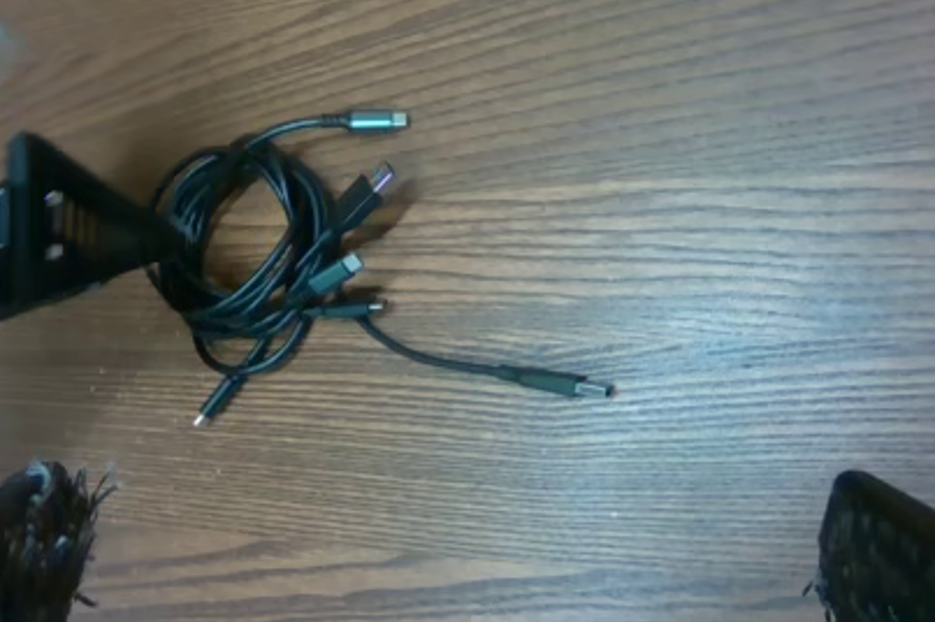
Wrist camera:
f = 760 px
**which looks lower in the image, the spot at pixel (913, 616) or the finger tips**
The spot at pixel (913, 616)

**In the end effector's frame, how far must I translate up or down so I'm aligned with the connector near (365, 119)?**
Down by 3.7 centimetres

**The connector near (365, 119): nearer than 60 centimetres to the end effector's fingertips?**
Yes

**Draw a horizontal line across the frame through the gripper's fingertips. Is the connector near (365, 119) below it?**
No

